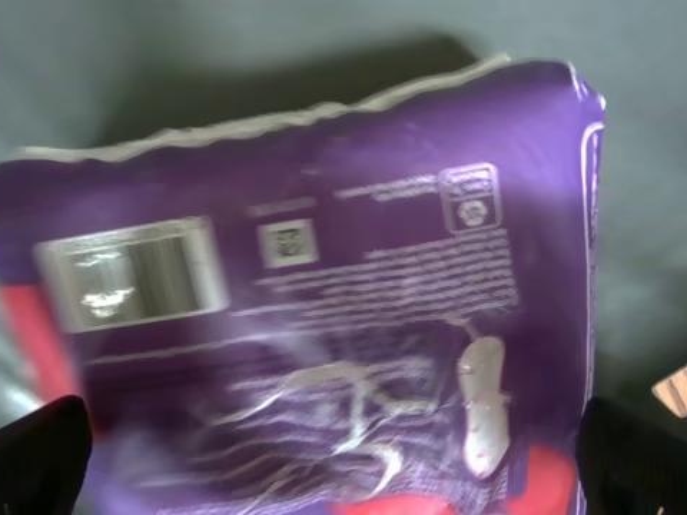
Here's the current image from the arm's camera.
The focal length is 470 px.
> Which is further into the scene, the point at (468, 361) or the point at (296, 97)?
point at (296, 97)
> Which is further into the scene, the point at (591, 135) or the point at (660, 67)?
point at (660, 67)
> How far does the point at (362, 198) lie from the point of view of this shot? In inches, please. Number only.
3.2
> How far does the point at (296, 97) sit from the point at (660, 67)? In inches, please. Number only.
4.0
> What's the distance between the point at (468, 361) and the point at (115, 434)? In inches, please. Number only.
2.8
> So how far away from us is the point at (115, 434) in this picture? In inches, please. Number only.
3.6
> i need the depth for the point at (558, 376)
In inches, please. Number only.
3.5
